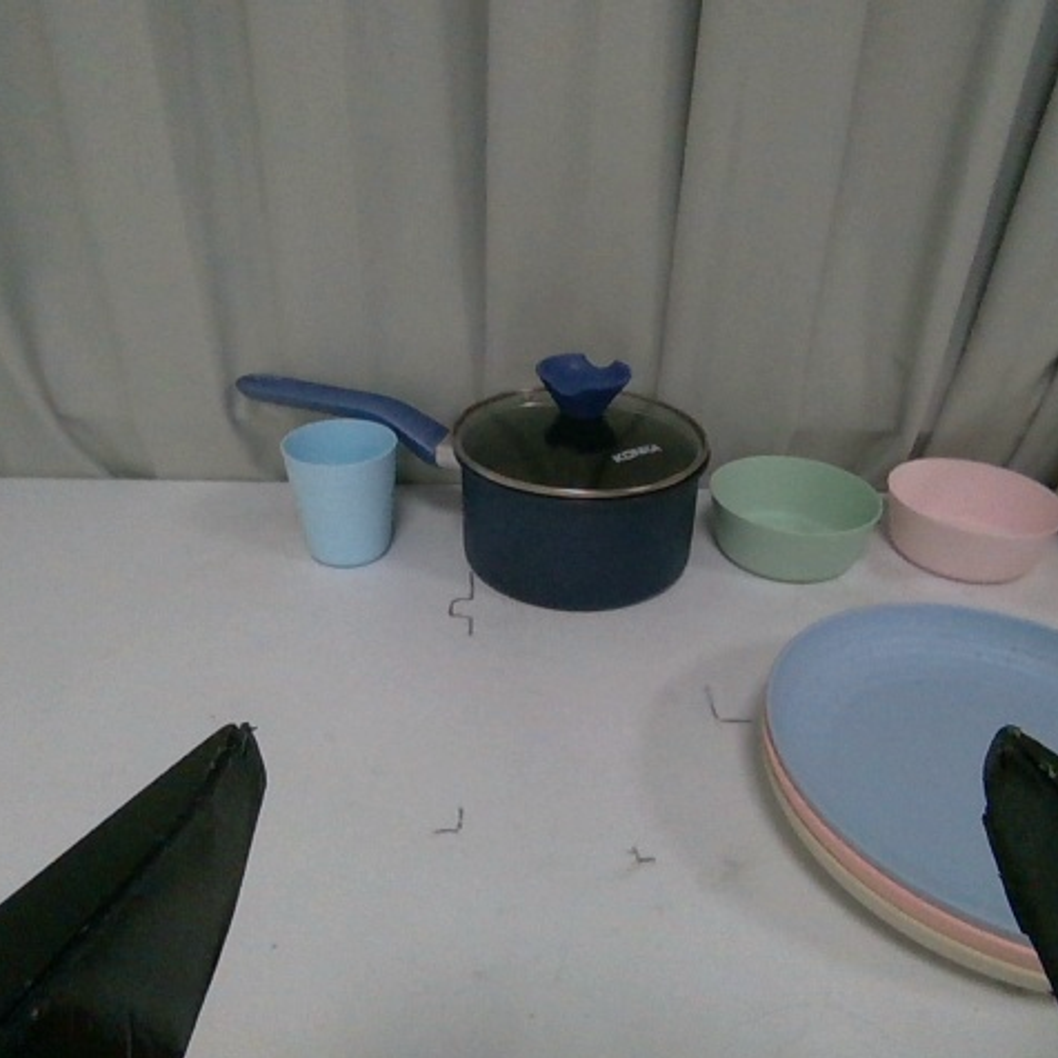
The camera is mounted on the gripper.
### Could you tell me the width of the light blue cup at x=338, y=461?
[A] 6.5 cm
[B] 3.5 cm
[A] 6.5 cm

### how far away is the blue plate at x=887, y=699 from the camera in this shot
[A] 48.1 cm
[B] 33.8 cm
[A] 48.1 cm

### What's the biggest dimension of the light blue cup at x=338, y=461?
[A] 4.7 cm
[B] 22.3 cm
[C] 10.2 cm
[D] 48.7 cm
[C] 10.2 cm

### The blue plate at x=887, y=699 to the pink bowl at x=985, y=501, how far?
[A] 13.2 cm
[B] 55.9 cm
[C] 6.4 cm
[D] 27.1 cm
[D] 27.1 cm

